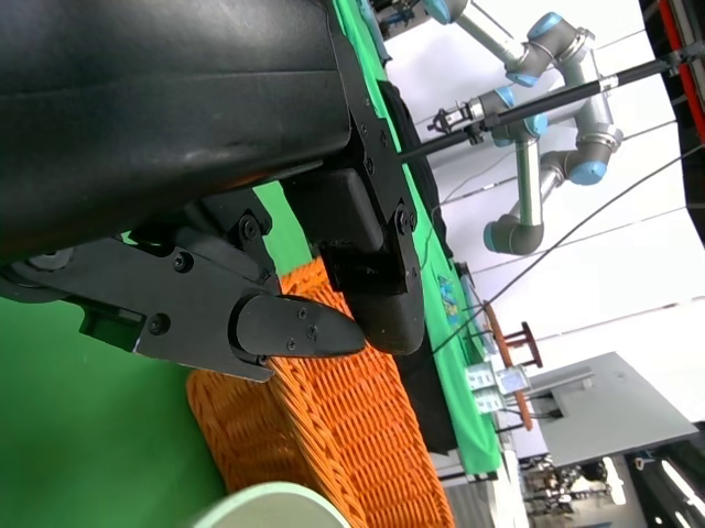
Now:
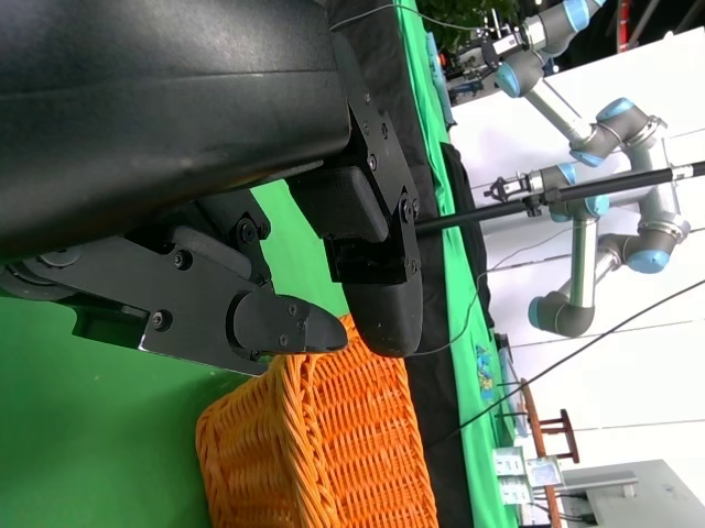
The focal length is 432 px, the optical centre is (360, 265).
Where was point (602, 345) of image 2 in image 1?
[552, 258]
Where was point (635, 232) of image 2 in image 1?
[573, 147]
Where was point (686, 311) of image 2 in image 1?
[625, 216]
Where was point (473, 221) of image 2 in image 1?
[420, 156]
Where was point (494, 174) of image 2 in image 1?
[434, 106]
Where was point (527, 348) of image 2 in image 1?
[486, 272]
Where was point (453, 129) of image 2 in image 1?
[388, 64]
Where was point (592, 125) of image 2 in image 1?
[524, 45]
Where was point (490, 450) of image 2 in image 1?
[462, 369]
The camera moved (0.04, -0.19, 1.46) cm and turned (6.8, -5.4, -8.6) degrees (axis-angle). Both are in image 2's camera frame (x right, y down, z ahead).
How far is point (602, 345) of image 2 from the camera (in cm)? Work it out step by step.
In image 1: (552, 258)
Lens distortion: small
Corrected for the turn = (552, 258) rotated by (-6.8, 5.4, 8.6) degrees = (600, 344)
Parallax in x = 600 − 602 = -2 px, too small to triangulate
Estimated depth ≈ 189.5 cm
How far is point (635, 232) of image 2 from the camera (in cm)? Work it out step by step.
In image 1: (573, 147)
Lens distortion: small
Corrected for the turn = (573, 147) rotated by (-6.8, 5.4, 8.6) degrees = (633, 233)
Parallax in x = 633 − 635 = -2 px, too small to triangulate
Estimated depth ≈ 160.4 cm
